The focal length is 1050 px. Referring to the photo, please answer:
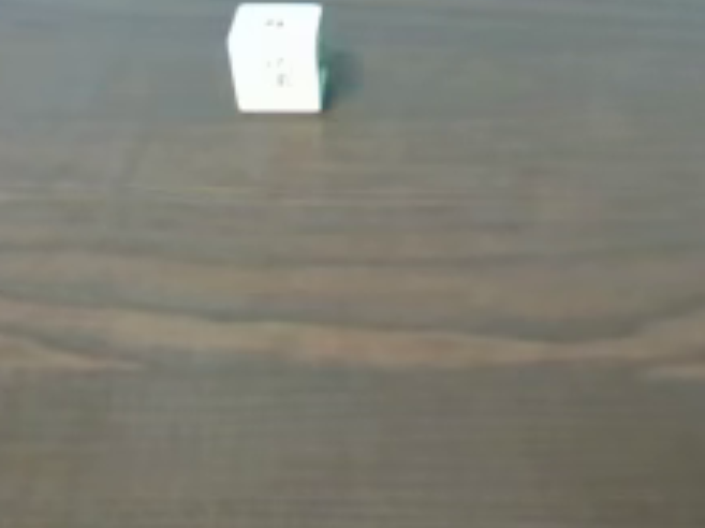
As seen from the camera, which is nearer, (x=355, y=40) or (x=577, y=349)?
(x=577, y=349)

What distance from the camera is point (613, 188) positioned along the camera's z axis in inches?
13.94

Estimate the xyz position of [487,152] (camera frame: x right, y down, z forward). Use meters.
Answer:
(0.049, -0.039, 0.375)

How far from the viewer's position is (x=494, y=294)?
0.314 metres

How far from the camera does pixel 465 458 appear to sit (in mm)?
265

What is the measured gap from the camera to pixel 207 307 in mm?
320

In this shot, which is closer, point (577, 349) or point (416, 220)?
point (577, 349)

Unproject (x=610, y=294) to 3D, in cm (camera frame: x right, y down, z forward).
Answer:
(7.9, 0.9, 31.0)

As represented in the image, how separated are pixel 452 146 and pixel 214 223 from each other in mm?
90

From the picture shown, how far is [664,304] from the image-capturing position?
1.003 ft

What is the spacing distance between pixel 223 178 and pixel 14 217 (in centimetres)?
6.8

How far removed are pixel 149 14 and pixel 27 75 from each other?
0.063 m

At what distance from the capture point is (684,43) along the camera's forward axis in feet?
1.412

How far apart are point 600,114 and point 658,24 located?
0.084m

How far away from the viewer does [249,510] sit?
0.258 meters

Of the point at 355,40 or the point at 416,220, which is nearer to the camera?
the point at 416,220

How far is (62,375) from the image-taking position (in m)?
0.302

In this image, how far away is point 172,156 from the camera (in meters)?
0.384

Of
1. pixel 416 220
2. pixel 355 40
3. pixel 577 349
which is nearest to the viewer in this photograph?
pixel 577 349

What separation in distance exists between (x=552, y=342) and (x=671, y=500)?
63mm

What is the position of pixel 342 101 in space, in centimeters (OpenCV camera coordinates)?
(-0.2, -6.1, 40.8)

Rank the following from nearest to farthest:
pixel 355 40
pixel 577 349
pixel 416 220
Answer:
pixel 577 349, pixel 416 220, pixel 355 40

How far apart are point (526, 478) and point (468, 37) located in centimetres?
23.7
